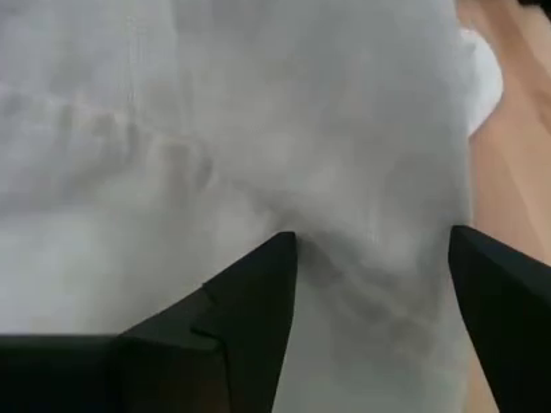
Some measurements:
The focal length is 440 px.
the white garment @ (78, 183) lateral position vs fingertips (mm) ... 124 to the left
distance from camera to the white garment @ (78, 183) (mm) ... 192
